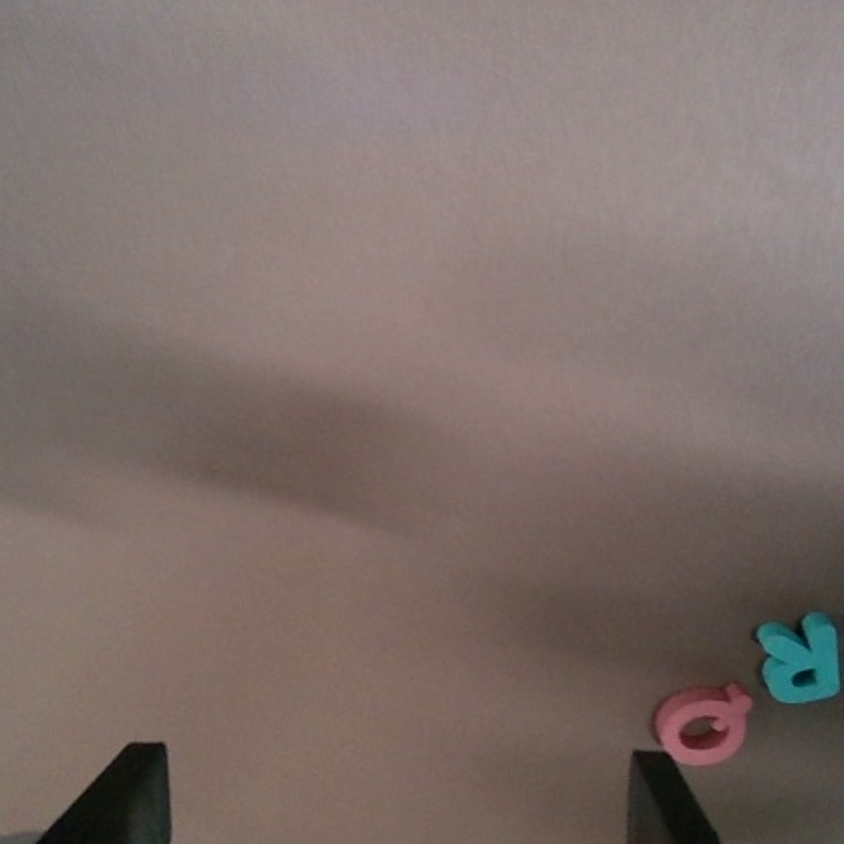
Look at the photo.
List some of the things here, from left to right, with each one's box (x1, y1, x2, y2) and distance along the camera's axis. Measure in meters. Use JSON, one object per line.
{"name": "pink foam letter", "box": [653, 683, 753, 765], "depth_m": 0.290}
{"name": "blue foam letter", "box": [755, 612, 840, 703], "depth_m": 0.282}

